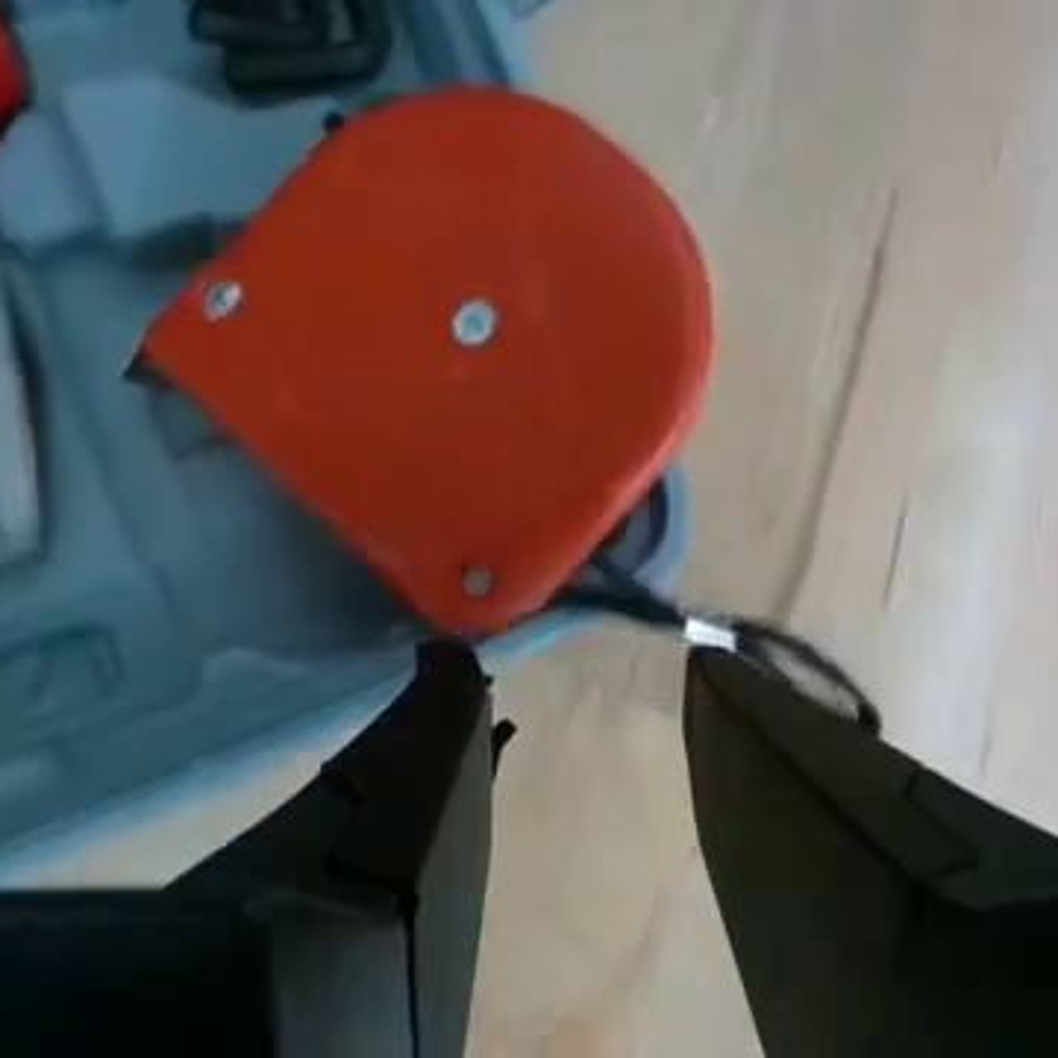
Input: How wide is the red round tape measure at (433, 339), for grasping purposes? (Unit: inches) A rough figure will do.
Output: 2 inches
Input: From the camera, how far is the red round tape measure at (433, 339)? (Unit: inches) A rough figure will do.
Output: 4 inches
